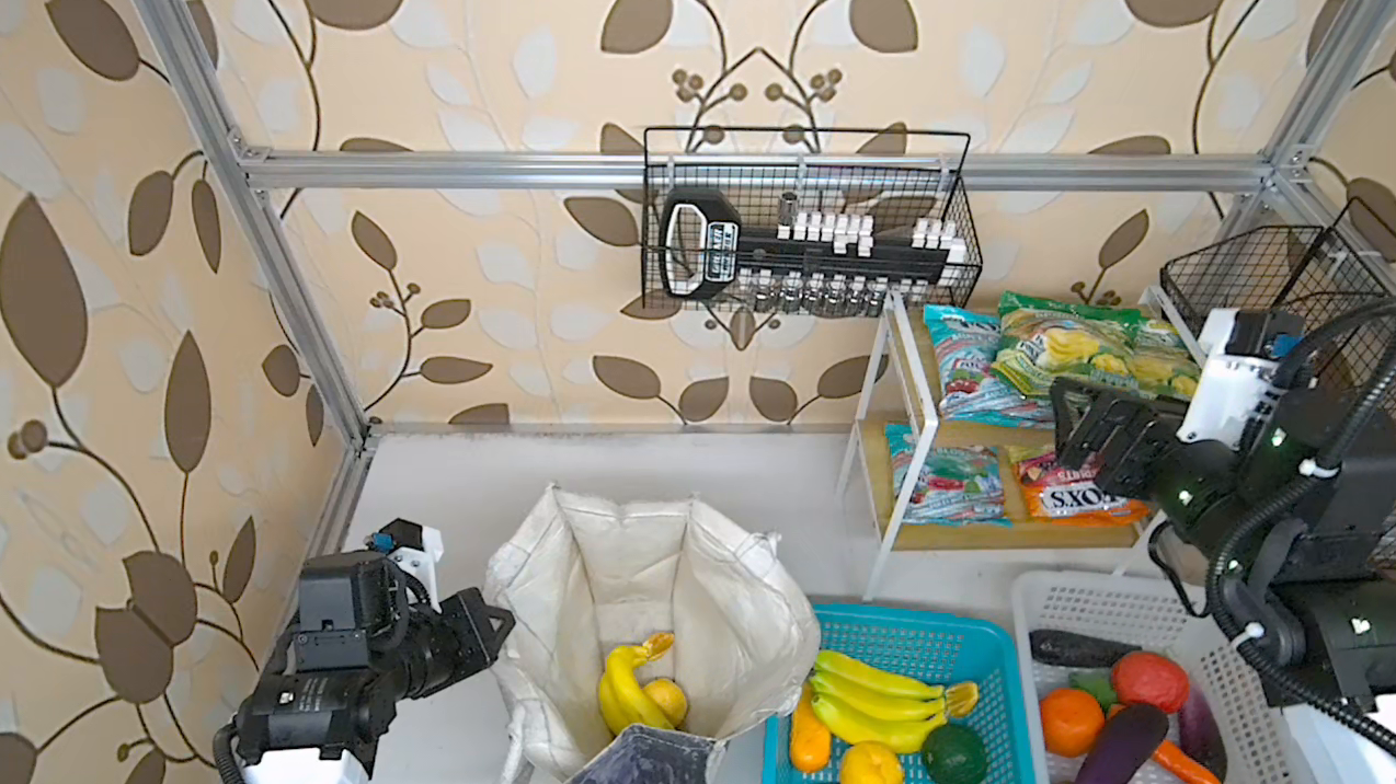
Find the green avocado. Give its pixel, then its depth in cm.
(952, 753), 84.4 cm
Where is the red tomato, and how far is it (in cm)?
(1143, 678), 89.6 cm
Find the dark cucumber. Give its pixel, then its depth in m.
(1073, 650), 0.942 m
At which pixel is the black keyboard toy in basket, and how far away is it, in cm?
(815, 256), 84.2 cm
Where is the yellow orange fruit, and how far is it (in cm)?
(871, 771), 84.1 cm
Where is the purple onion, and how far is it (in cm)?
(1199, 730), 89.1 cm
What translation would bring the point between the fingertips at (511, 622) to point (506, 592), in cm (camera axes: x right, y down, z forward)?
-0.7, -2.7, 1.2
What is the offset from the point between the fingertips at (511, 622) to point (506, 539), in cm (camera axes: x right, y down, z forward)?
-0.4, -7.9, 0.0
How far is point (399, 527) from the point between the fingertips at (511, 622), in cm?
14.3
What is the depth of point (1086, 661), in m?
0.954
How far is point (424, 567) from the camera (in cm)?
69.3
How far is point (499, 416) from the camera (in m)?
1.254
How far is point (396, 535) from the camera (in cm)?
68.6
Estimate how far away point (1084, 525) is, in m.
0.904
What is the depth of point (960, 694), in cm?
87.1
